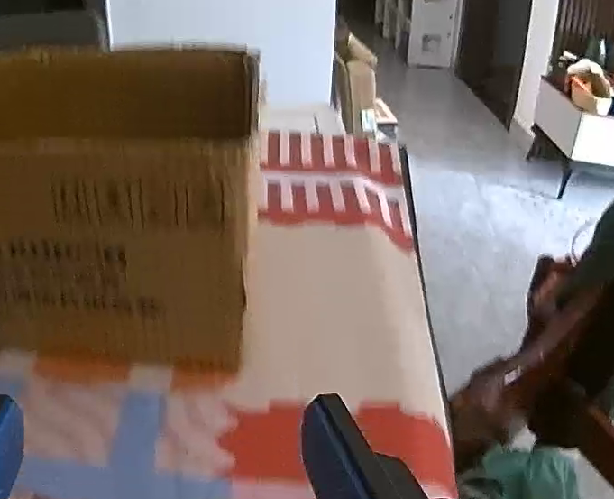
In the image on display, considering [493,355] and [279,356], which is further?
[493,355]

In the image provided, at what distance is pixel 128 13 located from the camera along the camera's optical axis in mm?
1282

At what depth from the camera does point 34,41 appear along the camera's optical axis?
672 millimetres

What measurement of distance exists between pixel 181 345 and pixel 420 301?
0.629 ft

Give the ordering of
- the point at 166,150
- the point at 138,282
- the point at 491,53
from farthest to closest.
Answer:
1. the point at 491,53
2. the point at 138,282
3. the point at 166,150

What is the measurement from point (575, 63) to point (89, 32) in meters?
1.988

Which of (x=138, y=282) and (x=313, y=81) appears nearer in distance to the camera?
(x=138, y=282)

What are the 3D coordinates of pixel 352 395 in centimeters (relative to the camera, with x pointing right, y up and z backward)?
(2.9, -8.4, -31.6)

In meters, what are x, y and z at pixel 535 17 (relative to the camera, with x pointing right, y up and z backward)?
(1.115, 1.036, -2.277)

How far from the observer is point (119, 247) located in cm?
25.7

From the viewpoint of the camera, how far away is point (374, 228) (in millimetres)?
462

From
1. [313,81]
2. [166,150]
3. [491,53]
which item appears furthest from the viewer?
[491,53]

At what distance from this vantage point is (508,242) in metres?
1.833

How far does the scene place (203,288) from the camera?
275 mm

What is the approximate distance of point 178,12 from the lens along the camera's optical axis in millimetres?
1300

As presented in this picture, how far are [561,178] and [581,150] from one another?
0.298m

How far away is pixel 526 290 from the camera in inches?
64.21

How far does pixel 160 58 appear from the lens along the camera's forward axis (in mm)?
340

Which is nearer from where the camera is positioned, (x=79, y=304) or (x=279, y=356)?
(x=79, y=304)

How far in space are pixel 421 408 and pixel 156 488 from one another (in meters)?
0.156

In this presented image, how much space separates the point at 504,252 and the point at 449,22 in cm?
207.3

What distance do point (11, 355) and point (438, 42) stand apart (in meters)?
3.505

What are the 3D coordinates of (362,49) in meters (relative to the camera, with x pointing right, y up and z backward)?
(0.177, 0.553, -1.493)
